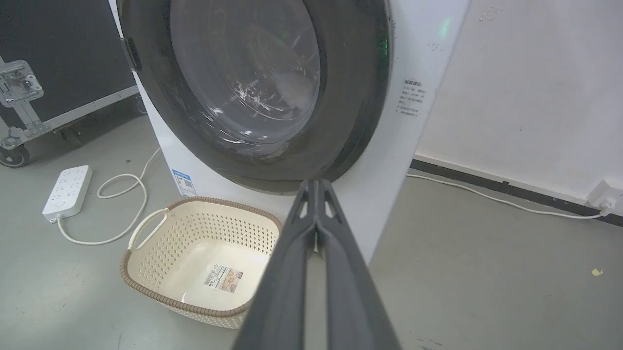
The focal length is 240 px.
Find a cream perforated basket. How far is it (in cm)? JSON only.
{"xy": [195, 265], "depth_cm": 60.5}
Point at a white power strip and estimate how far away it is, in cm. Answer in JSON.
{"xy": [64, 205], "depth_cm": 71.1}
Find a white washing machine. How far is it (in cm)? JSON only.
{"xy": [288, 84], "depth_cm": 41.1}
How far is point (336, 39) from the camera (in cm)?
28.1
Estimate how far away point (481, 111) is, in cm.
74.3
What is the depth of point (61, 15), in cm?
76.5
